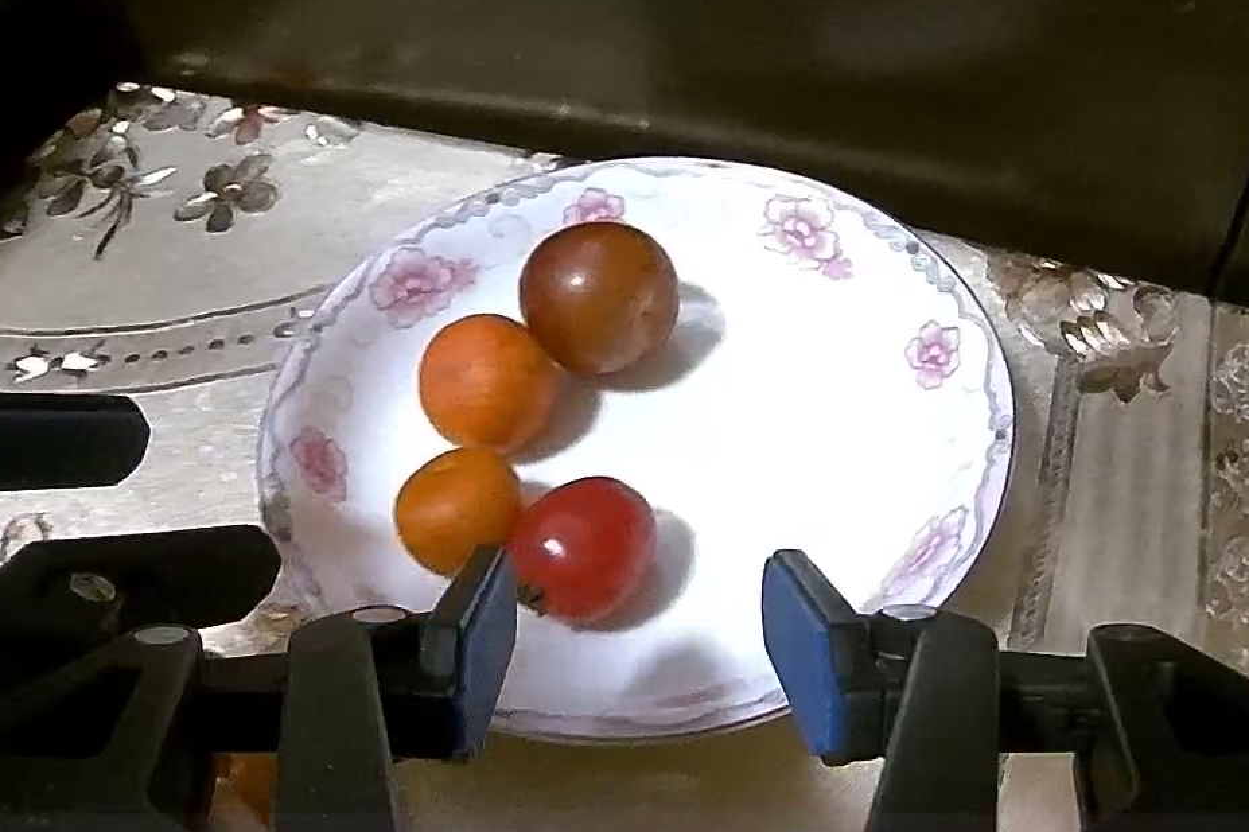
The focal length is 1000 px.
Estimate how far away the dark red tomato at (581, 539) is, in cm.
21.3
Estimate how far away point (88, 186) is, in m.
0.37
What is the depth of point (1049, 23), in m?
0.25
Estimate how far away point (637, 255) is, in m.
0.25
